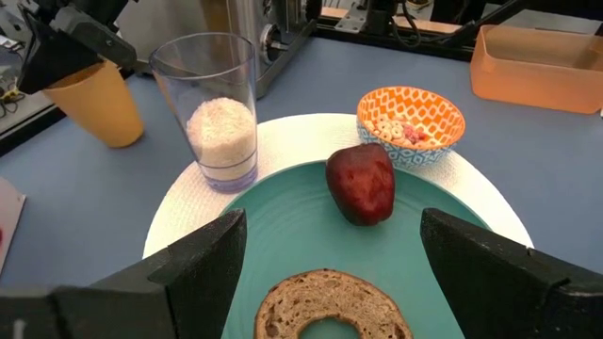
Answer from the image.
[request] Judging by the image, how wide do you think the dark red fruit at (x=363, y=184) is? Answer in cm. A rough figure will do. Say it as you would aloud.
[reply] six centimetres
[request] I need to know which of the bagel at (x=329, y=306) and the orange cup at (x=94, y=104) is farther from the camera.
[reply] the orange cup
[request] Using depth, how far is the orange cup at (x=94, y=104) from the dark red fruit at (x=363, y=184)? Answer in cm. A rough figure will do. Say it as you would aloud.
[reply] twenty-nine centimetres
